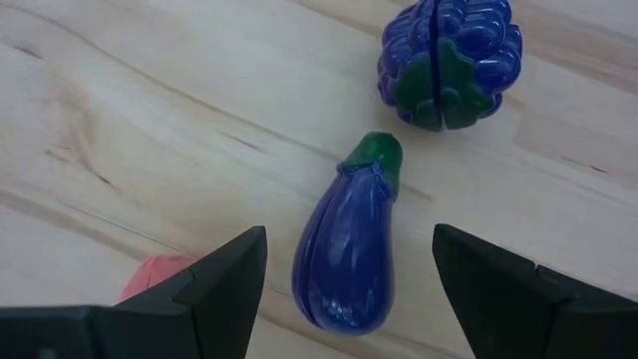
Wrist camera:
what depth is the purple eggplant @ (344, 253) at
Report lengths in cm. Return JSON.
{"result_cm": 10.3}
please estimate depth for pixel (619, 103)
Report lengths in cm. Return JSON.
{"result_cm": 14.3}
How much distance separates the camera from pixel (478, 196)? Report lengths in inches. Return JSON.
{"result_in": 5.4}
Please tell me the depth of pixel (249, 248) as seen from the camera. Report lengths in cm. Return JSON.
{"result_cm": 8.6}
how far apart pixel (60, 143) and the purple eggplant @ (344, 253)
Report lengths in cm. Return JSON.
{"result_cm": 13.3}
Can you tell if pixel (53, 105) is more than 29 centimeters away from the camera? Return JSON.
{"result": false}
